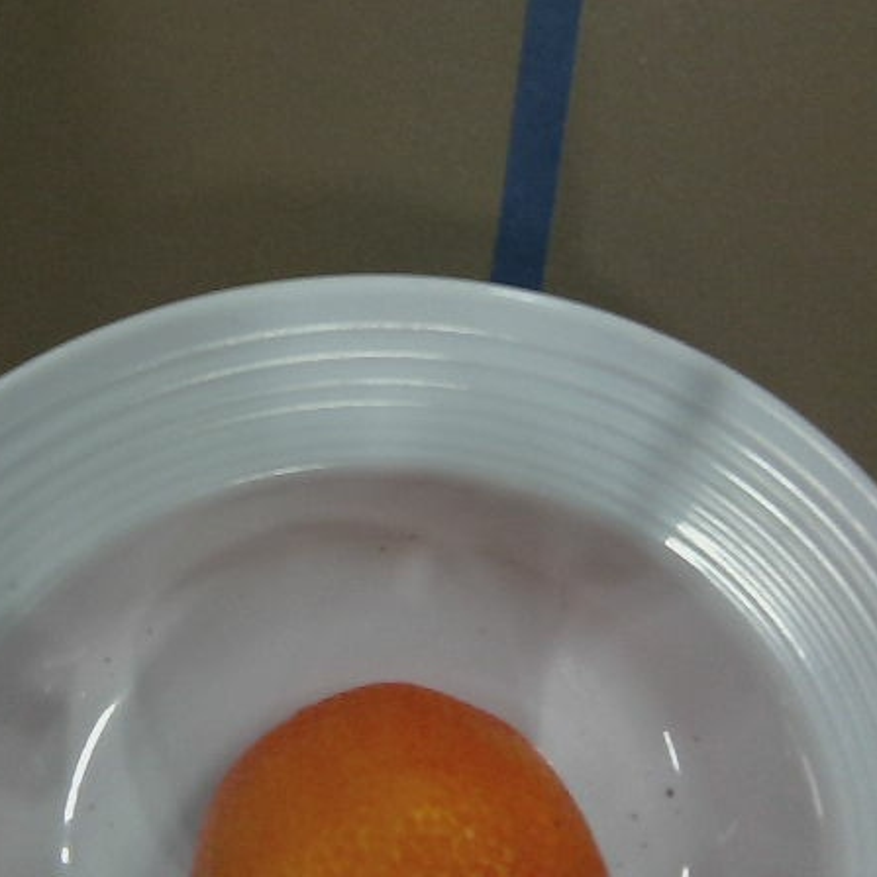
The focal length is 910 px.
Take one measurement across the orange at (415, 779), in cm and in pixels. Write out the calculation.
Physical size ≈ 5.5 cm
Endpoints: (224, 779), (560, 779)
Size in pixels = 560 - 224 = 336 px
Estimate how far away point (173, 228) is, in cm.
16.7
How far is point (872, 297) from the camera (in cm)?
17.4
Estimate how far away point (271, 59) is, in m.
0.165
